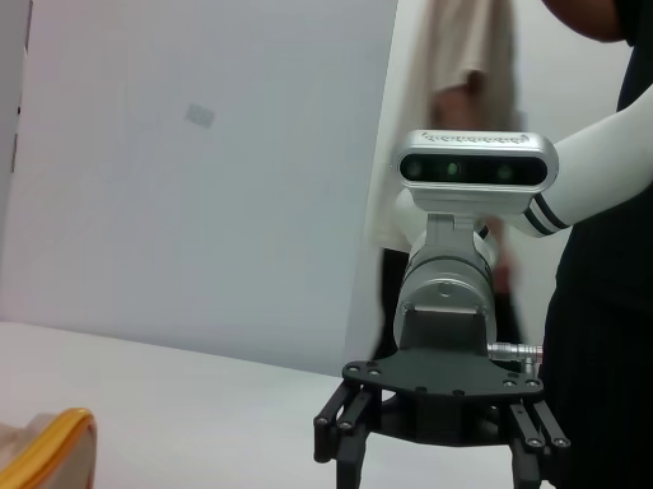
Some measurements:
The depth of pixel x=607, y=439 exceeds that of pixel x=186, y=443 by 15cm.
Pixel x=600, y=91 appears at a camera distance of 135cm.
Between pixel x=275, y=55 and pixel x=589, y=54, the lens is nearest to pixel x=275, y=55.
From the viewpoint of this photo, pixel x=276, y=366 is 88cm away.
